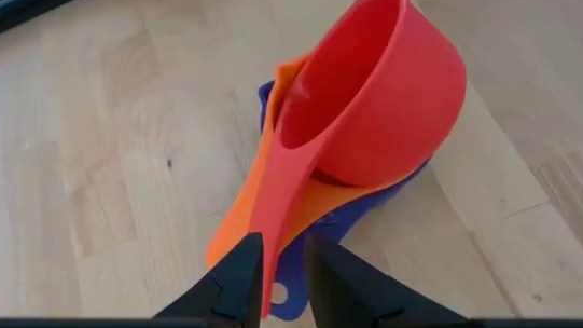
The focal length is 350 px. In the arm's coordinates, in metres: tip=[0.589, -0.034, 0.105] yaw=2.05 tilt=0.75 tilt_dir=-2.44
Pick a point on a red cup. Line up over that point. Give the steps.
Red cup: pixel (369, 92)
Where the gripper would land: (307, 288)
Offset right in the picture ≈ 0.030 m
Offset up in the picture ≈ 0.050 m
Picture right, in the arm's axes = (cos(yaw), sin(yaw)) = (cos(2.05), sin(2.05)) = (-0.461, 0.887)
Picture up, in the arm's axes = (-sin(yaw), cos(yaw)) = (-0.887, -0.461)
Move = offset right · picture right + offset up · picture up = 0.030 · (-0.461, 0.887) + 0.050 · (-0.887, -0.461) = (-0.058, 0.004) m
Goal = tip + move = (0.589, -0.034) + (-0.058, 0.004) = (0.531, -0.030) m
Distance to move = √((-0.058)² + 0.004²) = 0.058 m
Lined up to begin with (within 0.02 m)? 0.058 ≥ 0.02, so no
